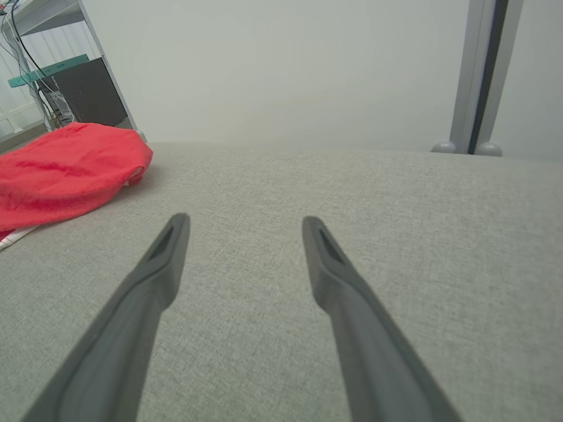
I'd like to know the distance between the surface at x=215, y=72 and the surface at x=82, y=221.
54.0 centimeters.
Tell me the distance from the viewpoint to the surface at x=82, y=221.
29.7 centimeters.
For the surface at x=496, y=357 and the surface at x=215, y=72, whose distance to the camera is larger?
The surface at x=215, y=72.
